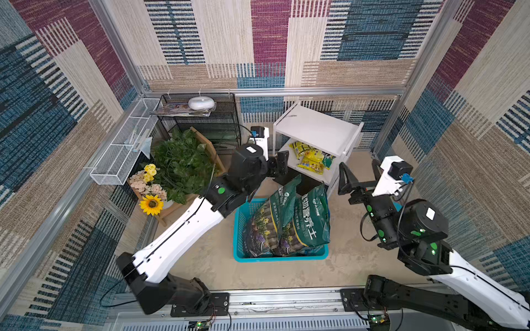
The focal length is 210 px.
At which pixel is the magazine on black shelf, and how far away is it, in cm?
(180, 109), 90.6 cm
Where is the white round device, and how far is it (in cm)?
(197, 102), 90.5 cm
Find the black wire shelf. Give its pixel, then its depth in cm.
(215, 115), 86.0 cm
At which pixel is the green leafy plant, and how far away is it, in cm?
(182, 163), 85.8 cm
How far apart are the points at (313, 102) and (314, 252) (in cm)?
69.7
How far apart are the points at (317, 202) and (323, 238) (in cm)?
12.4
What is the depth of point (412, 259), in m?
0.414
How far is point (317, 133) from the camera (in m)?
0.815
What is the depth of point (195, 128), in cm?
91.3
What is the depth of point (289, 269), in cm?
82.6
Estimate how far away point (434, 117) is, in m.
0.822
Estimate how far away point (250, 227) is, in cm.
83.0
